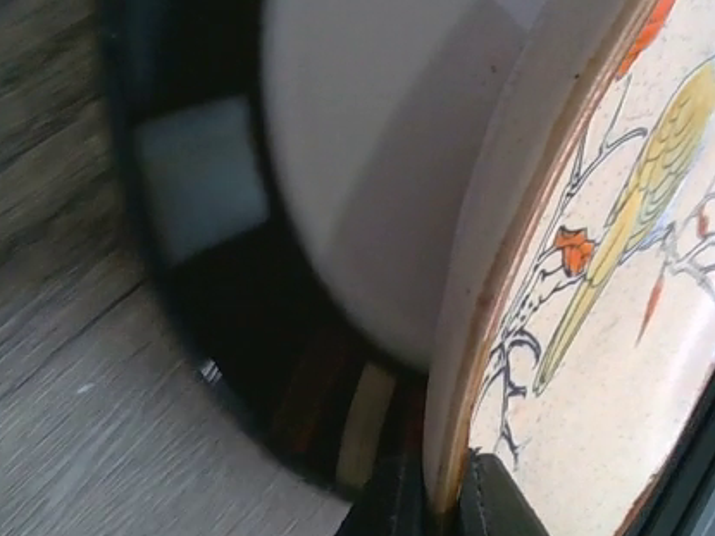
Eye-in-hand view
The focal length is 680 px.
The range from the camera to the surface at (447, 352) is 3.1 inches.
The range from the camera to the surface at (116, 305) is 5.3 inches.
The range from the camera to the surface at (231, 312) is 4.8 inches.
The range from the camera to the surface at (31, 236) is 4.9 inches.
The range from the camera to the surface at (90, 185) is 5.1 inches.
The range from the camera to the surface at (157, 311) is 5.5 inches.
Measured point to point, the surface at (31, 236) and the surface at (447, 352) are 3.3 inches apart.
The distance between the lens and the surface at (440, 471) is 3.3 inches.
